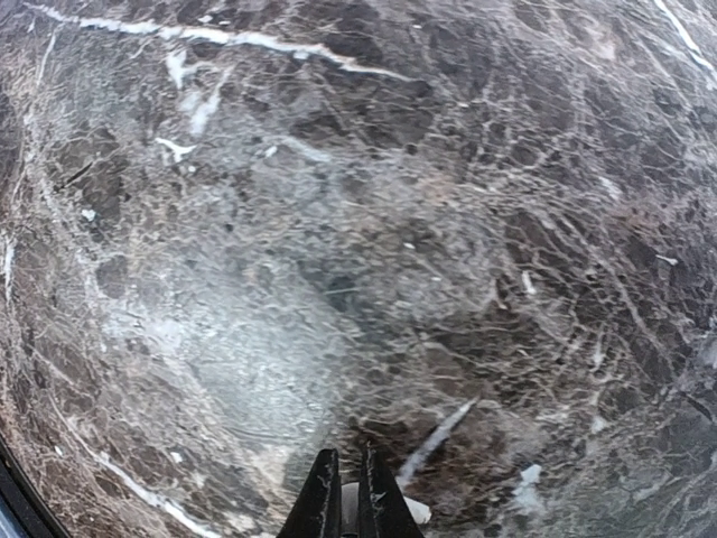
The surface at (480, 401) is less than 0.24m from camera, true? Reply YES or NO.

YES

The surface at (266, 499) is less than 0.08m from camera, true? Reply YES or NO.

NO

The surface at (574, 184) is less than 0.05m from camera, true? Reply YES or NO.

NO

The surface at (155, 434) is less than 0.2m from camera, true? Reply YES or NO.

YES

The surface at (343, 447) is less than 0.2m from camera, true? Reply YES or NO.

YES

